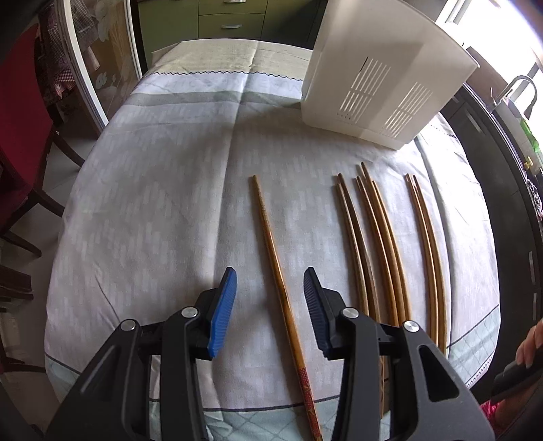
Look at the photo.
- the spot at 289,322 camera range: 12.5 centimetres
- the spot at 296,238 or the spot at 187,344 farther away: the spot at 296,238
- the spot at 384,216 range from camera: 16.9 centimetres
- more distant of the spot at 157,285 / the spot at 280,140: the spot at 280,140
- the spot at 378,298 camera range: 14.3 centimetres
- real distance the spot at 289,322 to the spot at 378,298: 7.7 centimetres
